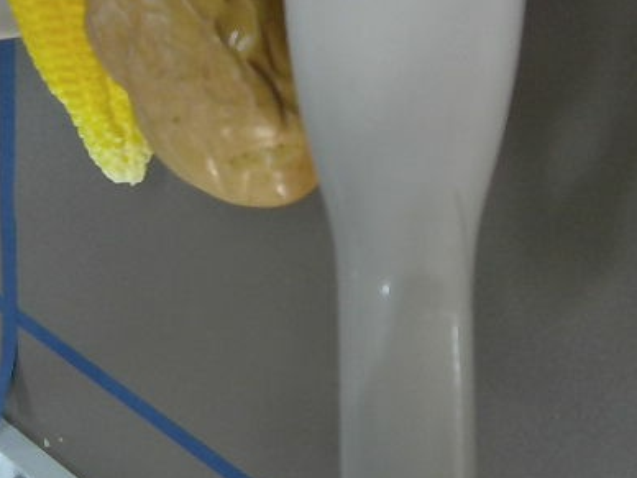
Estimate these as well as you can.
Operator: What's the 3D distance the spot at pixel <276, 291> to the spot at pixel <10, 92>?
Robot: The distance is about 13.1 centimeters.
Operator: I wonder if the spot at pixel <491, 27> is further away from the camera than the spot at pixel <10, 92>. Write 1 for yes and 0 for no.
Robot: 0
Operator: distance camera the spot at pixel <2, 109>
Robot: Depth: 29.5 centimeters.
Operator: Say the depth of the spot at pixel <38, 188>.
Robot: Somewhere near 30.3 centimeters.
Operator: Which is farther from the spot the photo was taken from, the spot at pixel <171, 258> or the spot at pixel <531, 291>?
Robot: The more distant is the spot at pixel <171, 258>.
